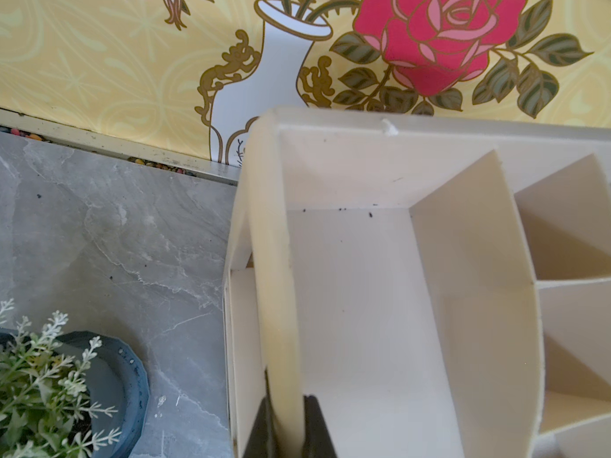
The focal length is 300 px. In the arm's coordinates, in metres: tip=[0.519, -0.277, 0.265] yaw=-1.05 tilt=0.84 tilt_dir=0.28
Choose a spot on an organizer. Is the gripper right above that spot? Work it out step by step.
Organizer: at (272, 265)
Going straight down, the gripper lands at: (283, 413)
Offset right in the image ≈ -0.009 m
Offset up in the image ≈ 0.041 m
Image right, in the arm's axes = (cos(yaw), sin(yaw)) = (cos(-1.05), sin(-1.05)) = (0.498, -0.867)
Image up, in the arm's axes = (-sin(yaw), cos(yaw)) = (0.867, 0.498)
Move = offset right × image right + offset up × image up = -0.009 × (0.498, -0.867) + 0.041 × (0.867, 0.498) = (0.031, 0.028) m
Target = tip + move = (0.519, -0.277) + (0.031, 0.028) = (0.550, -0.249) m
Distance to move = √(0.031² + 0.028²) = 0.042 m
Lined up (within 0.02 m)? 0.042 ≥ 0.02, so no
